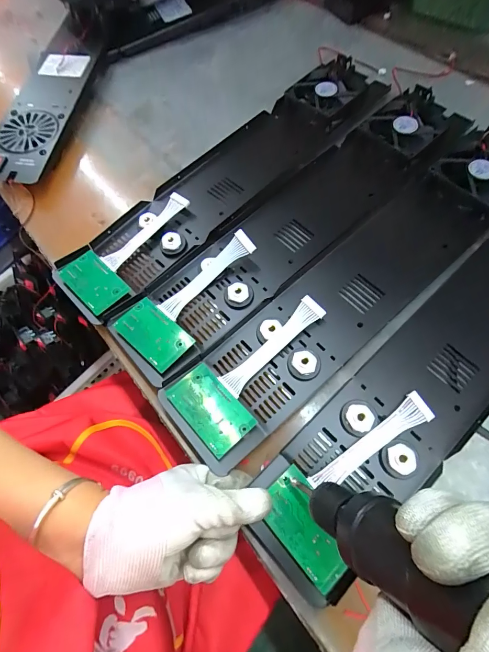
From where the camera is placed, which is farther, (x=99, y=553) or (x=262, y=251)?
(x=262, y=251)

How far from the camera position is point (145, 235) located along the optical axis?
38.5 centimetres

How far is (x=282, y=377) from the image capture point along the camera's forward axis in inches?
12.32

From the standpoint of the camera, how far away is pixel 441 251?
1.133ft

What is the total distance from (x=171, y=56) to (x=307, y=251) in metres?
0.467

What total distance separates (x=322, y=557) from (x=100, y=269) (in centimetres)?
33.9

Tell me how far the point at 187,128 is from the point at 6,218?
41.83 inches

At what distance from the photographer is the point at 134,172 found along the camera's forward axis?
0.472 metres

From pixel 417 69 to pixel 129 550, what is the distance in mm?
650

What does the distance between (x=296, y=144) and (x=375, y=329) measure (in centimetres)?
25.1

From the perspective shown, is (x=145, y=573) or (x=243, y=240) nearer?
(x=145, y=573)

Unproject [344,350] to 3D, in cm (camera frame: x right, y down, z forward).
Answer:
(9.5, 2.3, 31.6)

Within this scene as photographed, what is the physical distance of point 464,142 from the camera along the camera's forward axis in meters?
0.384

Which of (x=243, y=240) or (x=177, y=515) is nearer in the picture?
(x=177, y=515)

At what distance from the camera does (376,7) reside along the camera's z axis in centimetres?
53.1

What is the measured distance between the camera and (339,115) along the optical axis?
1.385 feet

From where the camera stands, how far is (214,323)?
348mm

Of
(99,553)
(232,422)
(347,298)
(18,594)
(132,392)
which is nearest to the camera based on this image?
(18,594)

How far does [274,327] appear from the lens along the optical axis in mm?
323

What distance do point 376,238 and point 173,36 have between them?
52.9 cm

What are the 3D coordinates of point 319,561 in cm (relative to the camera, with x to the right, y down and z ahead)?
(5.4, 17.0, 24.1)

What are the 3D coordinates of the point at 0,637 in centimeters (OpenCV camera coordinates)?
(-10.7, 13.7, 14.7)

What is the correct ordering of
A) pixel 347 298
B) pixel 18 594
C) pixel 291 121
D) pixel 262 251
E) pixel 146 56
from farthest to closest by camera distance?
pixel 146 56
pixel 291 121
pixel 262 251
pixel 347 298
pixel 18 594
